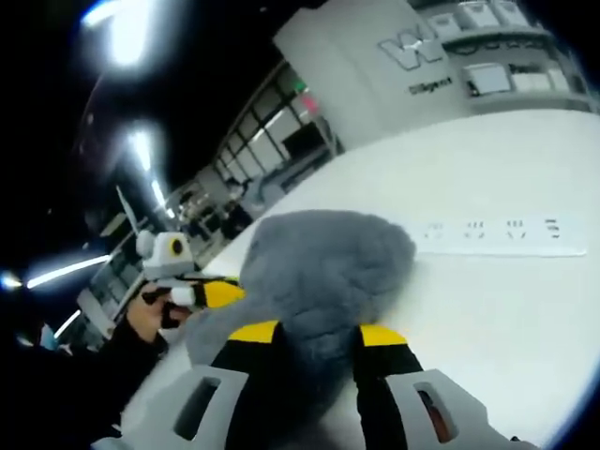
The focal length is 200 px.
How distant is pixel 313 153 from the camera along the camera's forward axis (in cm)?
240.4

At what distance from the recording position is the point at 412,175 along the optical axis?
311 mm

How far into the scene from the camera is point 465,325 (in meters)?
0.090

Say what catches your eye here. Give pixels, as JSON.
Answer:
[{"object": "white power strip", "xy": [510, 235]}, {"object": "towel", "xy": [324, 272]}, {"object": "bench", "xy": [526, 309]}]

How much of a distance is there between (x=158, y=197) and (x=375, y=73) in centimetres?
572.9

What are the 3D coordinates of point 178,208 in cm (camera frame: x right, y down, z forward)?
(-379.3, -70.3, 469.2)

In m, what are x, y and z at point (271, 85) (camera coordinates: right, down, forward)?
(-0.805, -2.908, 3.065)

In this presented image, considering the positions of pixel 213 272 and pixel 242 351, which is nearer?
pixel 242 351

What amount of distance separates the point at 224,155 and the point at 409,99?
5.250 meters

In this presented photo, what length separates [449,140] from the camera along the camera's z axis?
35.4 centimetres

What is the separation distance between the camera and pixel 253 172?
5.093m

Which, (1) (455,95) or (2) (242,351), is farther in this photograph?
(1) (455,95)

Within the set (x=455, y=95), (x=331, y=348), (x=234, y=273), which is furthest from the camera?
(x=455, y=95)

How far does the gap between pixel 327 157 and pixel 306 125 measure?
1.035 metres

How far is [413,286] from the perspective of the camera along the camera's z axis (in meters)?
0.144

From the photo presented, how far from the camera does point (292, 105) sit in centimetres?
318.0

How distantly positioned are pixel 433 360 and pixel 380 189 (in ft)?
0.990

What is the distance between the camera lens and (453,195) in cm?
20.2
